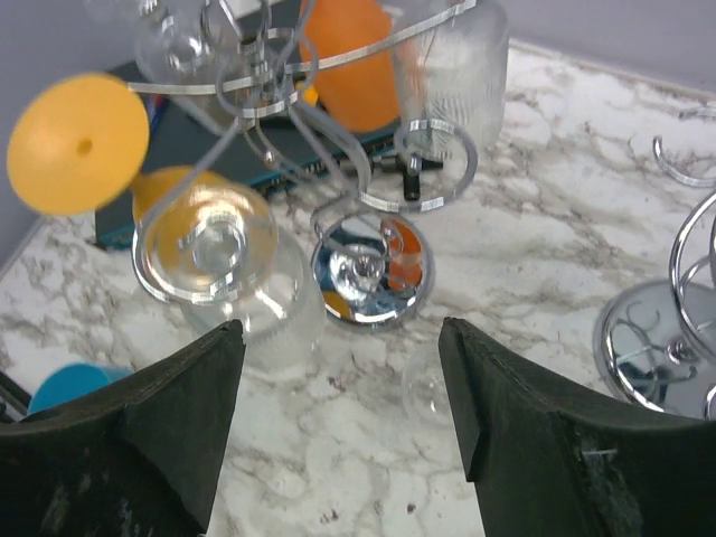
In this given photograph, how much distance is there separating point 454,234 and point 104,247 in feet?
1.538

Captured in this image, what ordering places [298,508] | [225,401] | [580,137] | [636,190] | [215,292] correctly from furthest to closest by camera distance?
1. [580,137]
2. [636,190]
3. [298,508]
4. [215,292]
5. [225,401]

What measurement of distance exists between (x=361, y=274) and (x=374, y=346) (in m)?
0.082

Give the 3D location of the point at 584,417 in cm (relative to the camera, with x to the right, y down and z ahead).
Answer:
(3.4, 2.2, 6.6)

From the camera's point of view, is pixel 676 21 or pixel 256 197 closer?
pixel 256 197

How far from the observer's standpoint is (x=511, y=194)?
0.520 meters

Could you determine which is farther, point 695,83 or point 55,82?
point 55,82

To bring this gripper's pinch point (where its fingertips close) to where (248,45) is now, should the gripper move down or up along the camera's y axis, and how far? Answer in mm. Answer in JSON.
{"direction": "up", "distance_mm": 129}

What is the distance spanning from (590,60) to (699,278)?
304mm

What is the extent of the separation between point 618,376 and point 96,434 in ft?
1.529

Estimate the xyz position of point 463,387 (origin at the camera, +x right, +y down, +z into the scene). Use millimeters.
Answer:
(27, 31, 117)

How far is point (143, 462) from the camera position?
0.264 ft

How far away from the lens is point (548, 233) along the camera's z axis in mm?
497

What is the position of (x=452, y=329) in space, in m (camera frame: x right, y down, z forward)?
(0.028, 0.017, 0.133)

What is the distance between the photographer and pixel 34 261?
2.083ft

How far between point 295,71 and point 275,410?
37.9cm

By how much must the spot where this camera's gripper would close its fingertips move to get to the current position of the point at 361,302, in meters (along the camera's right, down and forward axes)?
(0.006, 0.015, 0.350)

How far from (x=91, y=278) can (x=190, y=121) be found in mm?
258

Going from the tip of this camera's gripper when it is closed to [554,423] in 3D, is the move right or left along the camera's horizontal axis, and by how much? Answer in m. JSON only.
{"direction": "right", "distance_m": 0.034}

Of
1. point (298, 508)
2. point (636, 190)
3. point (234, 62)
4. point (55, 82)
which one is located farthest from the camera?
point (55, 82)

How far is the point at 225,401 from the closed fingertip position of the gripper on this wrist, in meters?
0.044

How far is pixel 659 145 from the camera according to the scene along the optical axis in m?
0.504

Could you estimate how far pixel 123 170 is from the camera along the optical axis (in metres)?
0.207

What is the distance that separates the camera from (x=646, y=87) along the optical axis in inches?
20.90

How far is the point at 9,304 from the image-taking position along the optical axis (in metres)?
0.619

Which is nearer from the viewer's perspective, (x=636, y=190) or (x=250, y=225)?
(x=250, y=225)

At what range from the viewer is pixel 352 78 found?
32.2 cm
